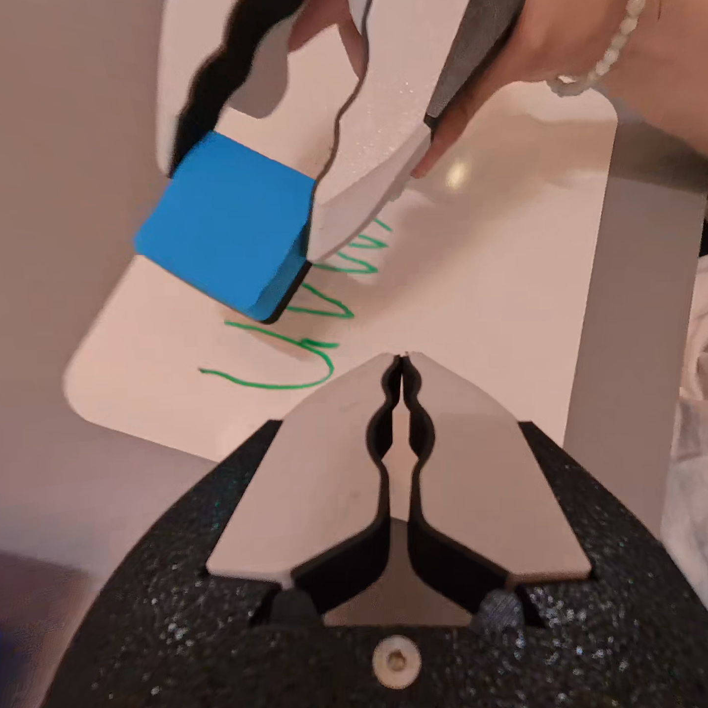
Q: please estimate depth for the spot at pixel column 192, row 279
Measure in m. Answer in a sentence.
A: From where the picture was taken, the spot at pixel column 192, row 279 is about 0.141 meters away.
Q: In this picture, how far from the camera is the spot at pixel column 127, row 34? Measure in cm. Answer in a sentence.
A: Seen from the camera, the spot at pixel column 127, row 34 lies at a depth of 25.9 centimeters.
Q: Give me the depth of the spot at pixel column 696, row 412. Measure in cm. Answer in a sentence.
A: The depth of the spot at pixel column 696, row 412 is 23.6 centimeters.
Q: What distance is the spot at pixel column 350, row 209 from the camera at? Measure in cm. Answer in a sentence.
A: From the viewpoint of this photo, the spot at pixel column 350, row 209 is 13.4 centimeters away.
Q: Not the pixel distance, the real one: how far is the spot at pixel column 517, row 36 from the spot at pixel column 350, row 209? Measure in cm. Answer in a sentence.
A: The straight-line distance between the spot at pixel column 517, row 36 and the spot at pixel column 350, row 209 is 9.1 centimeters.
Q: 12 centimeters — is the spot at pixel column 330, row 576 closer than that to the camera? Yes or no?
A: Yes.
